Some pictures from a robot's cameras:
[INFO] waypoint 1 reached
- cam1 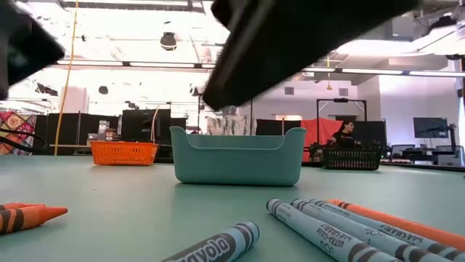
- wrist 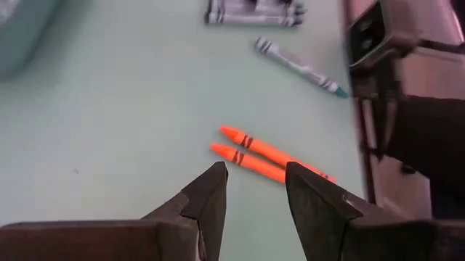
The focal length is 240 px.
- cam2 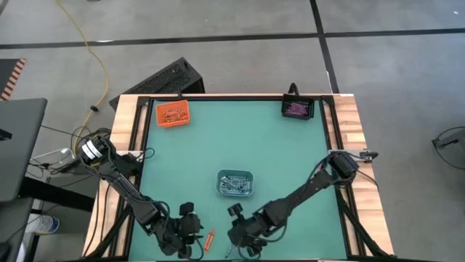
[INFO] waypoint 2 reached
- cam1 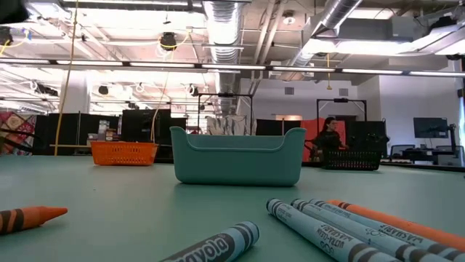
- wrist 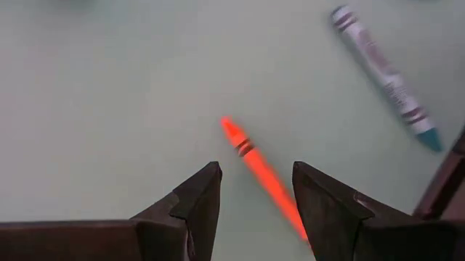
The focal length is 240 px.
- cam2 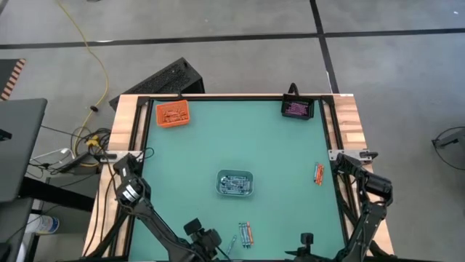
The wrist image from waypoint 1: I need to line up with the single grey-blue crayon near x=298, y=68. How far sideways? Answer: 44 mm to the right.
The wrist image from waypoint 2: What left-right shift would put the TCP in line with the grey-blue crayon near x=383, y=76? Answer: 69 mm to the right.
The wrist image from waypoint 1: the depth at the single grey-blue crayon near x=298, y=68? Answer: Approx. 200 mm.
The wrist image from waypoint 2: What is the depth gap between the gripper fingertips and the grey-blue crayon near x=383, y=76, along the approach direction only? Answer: Approx. 31 mm.
